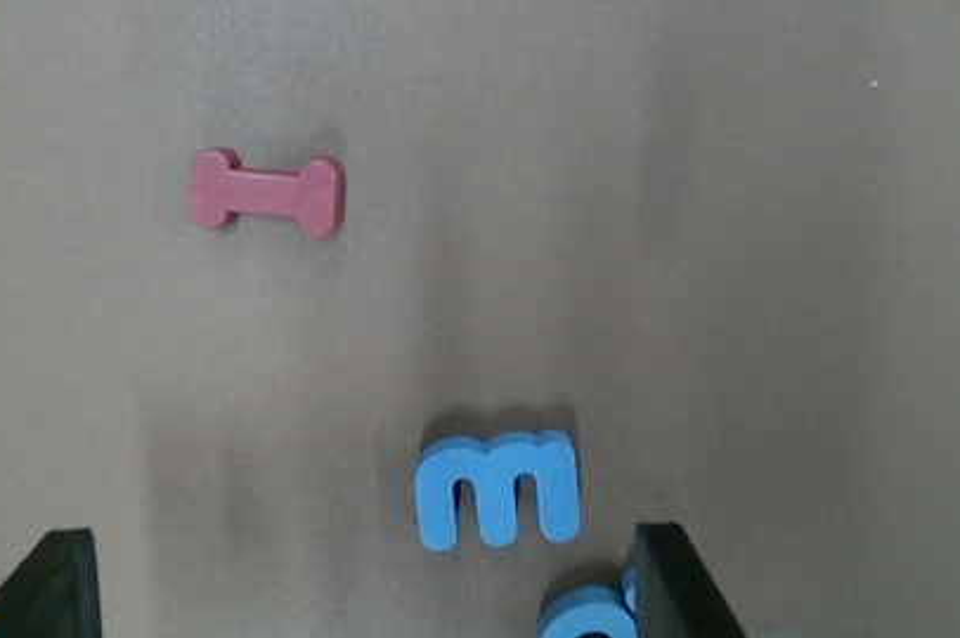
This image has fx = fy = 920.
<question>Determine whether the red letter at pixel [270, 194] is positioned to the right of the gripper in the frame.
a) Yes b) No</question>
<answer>b</answer>
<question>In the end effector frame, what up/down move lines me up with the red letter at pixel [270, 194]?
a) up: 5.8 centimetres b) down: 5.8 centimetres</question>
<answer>a</answer>
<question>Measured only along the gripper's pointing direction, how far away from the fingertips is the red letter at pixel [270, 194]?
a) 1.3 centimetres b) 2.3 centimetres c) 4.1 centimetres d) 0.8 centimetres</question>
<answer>c</answer>
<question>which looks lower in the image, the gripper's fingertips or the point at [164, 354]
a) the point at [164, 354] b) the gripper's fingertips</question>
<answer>b</answer>
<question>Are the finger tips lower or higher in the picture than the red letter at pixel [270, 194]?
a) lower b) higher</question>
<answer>a</answer>
